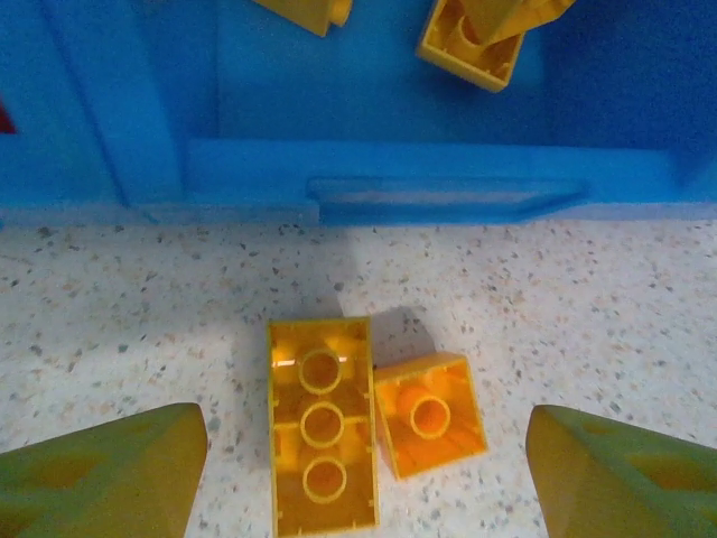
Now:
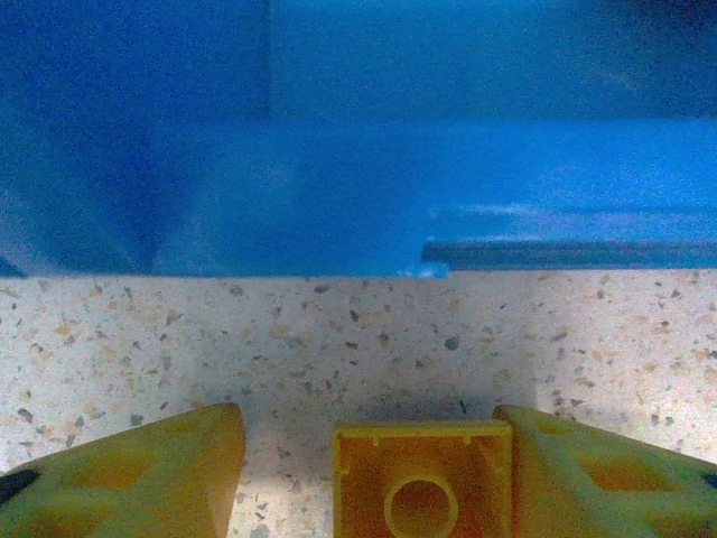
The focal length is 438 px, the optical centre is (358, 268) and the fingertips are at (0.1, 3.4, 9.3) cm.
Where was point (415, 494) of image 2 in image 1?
[316, 362]
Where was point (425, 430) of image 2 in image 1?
[321, 320]
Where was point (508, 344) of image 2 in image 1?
[373, 286]
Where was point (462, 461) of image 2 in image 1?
[342, 341]
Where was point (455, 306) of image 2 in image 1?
[340, 263]
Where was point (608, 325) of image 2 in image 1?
[432, 272]
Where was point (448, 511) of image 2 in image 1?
[336, 371]
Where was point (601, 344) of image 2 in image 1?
[429, 284]
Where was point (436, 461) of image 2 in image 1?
[328, 341]
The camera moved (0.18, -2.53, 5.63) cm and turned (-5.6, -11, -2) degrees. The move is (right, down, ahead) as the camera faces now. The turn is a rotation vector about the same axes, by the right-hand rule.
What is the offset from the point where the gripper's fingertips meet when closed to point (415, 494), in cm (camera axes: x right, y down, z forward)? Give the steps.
In image 1: (316, 362)
Lens distortion: small
With the camera's turn undone = (316, 362) rotated by (5.6, 11, 2) degrees = (398, 318)
Parallax in y = 318 − 494 = -176 px
Pixels from centre = 318 − 268 = 50 px
Depth = (focal length × move down − pixels from centre × move ahead) / parallax = (438 × (-2.53) − 50 × 5.63) / (-176) = (-1108.14 − 281.5) / (-176) = -1389.64 / (-176) = 7.9 cm
Right of the camera = (x − centre x) × depth / focal length = (415 − 358) × 7.9 / 438 = 1.0 cm
Down from the camera = (y − centre y) × depth / focal length = (494 − 268) × 7.9 / 438 = 4.1 cm
Offset = (right, down, depth) − fingertips = (1.0, 4.1, 7.9) − (0.1, 3.4, 9.3) = (0.9, 0.7, -1.4) cm
If I closed now, would that point be between the fingertips? yes
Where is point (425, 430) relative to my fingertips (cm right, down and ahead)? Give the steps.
In image 1: (321, 320)
Lens distortion: small
With the camera's turn undone = (321, 320) rotated by (5.6, 11, 2) degrees = (404, 277)
Parallax in y = 277 − 430 = -153 px
Pixels from centre = 277 − 268 = 9 px
Depth = (focal length × move down − pixels from centre × move ahead) / parallax = (438 × (-2.53) − 9 × 5.63) / (-153) = (-1108.14 − 50.67) / (-153) = -1158.81 / (-153) = 7.6 cm
Right of the camera = (x − centre x) × depth / focal length = (425 − 358) × 7.6 / 438 = 1.2 cm
Down from the camera = (y − centre y) × depth / focal length = (430 − 268) × 7.6 / 438 = 2.8 cm
Offset = (right, down, depth) − fingertips = (1.2, 2.8, 7.6) − (0.1, 3.4, 9.3) = (1.1, -0.6, -1.7) cm
If I closed now, would that point be between the fingertips? maybe
